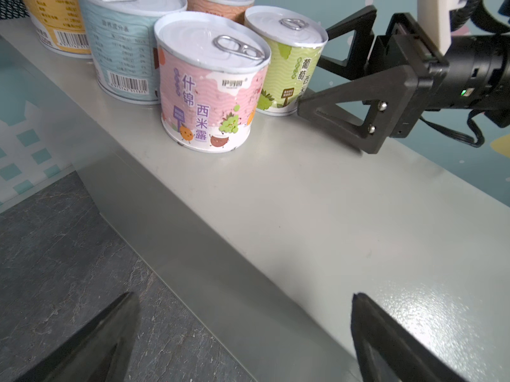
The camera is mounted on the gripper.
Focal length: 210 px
Q1. I want to know the distance between the gripper fingertips and the pink-white can at (214, 57). (in millimetres)
A1. 126 mm.

Q2. Before approaching the light blue can at (119, 23), how far must I move horizontally and vertically to be lined up in millimetres?
A2. Left: 78 mm, up: 113 mm.

Q3. Should the hand be moved left or right to match up with the green can at (295, 36)?
A3. Right.

Q4. Forward distance along the gripper's axis, fingertips to the light blue can at (119, 23) in millimetres?
A4. 105 mm.

Q5. Should the arm shift up or down, in the image from its camera, to be aimed at the green can at (295, 36)?
A5. Up.

